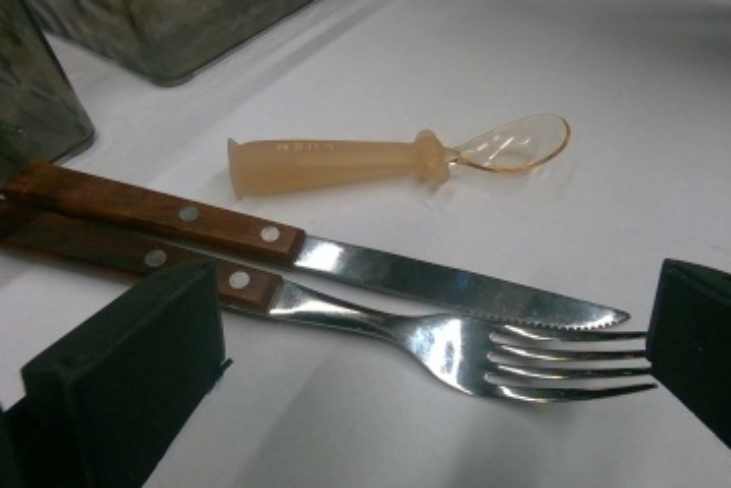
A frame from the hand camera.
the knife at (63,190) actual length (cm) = 19.2
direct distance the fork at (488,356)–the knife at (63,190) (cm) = 14.3
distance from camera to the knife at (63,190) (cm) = 14.0
